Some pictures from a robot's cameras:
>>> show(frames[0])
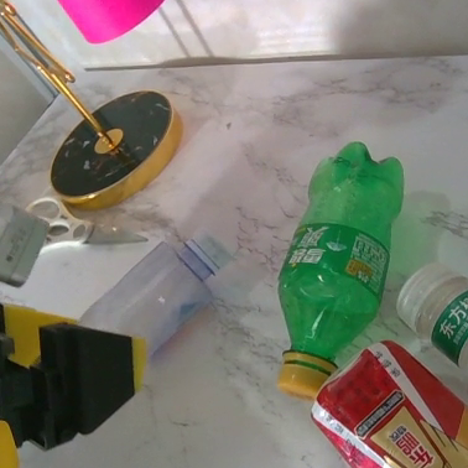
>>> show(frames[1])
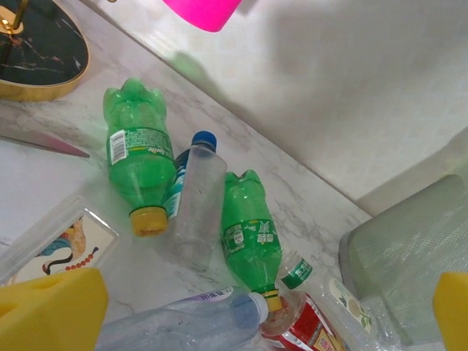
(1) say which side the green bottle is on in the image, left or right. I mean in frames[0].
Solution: right
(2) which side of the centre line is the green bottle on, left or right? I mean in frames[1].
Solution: left
